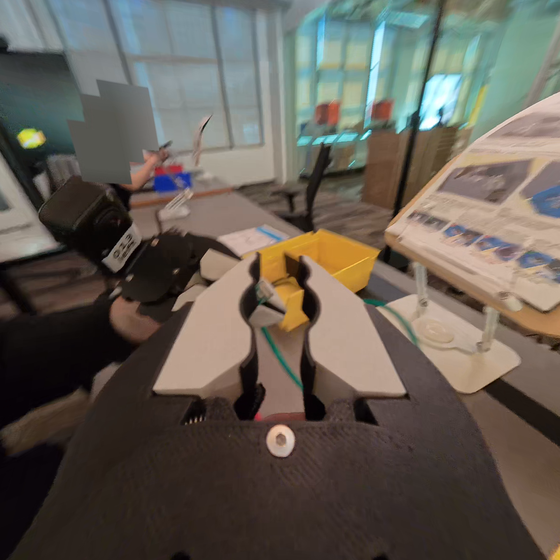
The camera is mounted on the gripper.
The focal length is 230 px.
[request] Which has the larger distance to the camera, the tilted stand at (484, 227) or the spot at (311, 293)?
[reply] The tilted stand at (484, 227)
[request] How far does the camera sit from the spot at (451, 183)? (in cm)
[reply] 44.2 centimetres
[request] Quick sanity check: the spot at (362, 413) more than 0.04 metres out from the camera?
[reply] Yes
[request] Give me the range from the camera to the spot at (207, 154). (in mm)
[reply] 4690 millimetres
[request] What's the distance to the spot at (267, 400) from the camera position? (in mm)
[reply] 382 millimetres
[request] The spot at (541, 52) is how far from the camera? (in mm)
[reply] 2938 millimetres
